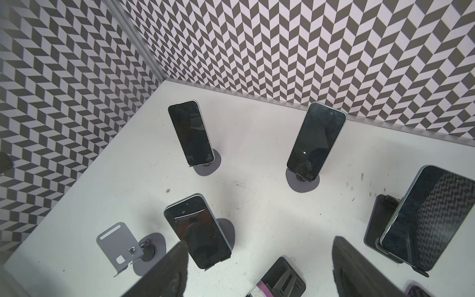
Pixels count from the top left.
For the black stand near column 299, row 185 to get to the phone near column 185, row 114, it must be dragged across the image to the left.
Vertical direction of the black stand near column 299, row 185 from the phone in the frame: down
